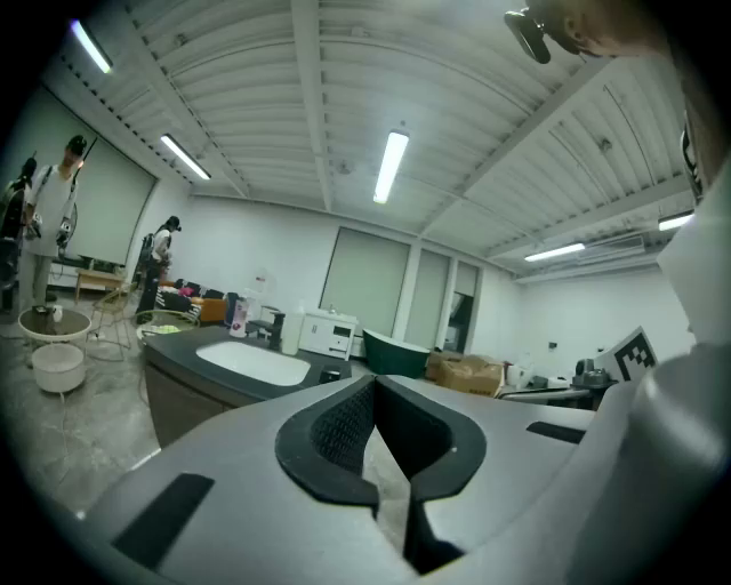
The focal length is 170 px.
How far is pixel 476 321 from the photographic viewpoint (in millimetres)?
3575

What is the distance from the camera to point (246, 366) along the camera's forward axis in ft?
1.723

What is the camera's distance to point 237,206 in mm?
3063

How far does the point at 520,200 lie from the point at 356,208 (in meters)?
2.816

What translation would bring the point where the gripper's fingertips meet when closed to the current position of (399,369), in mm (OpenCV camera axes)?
(456, 1241, 2578)

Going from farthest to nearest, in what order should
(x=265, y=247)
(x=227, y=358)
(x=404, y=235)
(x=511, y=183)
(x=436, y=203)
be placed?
1. (x=404, y=235)
2. (x=265, y=247)
3. (x=436, y=203)
4. (x=511, y=183)
5. (x=227, y=358)

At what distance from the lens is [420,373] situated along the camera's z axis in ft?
9.153

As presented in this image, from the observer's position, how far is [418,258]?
142.43 inches

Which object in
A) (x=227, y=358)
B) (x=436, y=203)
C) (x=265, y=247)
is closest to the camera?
(x=227, y=358)

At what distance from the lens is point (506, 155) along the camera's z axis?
119.4 cm

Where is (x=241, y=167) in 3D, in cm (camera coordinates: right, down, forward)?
(-230.9, -221.5, 226.2)

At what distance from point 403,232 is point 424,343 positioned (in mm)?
2435

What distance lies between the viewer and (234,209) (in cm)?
304.7

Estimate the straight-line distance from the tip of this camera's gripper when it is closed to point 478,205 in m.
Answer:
2.633

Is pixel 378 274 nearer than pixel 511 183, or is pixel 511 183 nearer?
pixel 511 183

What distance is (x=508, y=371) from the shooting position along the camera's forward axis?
293.6cm

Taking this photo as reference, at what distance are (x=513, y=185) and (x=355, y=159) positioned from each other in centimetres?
204.6

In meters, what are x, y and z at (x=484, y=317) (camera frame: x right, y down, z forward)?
(2.668, 0.608, 3.616)

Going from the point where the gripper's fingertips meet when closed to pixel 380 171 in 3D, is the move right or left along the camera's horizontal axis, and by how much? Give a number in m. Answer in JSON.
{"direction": "right", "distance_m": 0.104}

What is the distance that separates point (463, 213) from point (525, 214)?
3.342ft

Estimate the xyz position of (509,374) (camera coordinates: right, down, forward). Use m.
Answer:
(2.966, 1.777, 2.900)

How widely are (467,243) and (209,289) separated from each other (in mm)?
5615

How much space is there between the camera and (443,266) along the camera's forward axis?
12.262 ft

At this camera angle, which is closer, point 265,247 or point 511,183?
point 511,183

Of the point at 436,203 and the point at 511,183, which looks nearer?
the point at 511,183

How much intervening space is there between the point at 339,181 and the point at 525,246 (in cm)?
350.6

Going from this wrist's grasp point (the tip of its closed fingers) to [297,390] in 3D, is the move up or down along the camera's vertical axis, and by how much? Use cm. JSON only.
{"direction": "down", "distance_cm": 26.0}
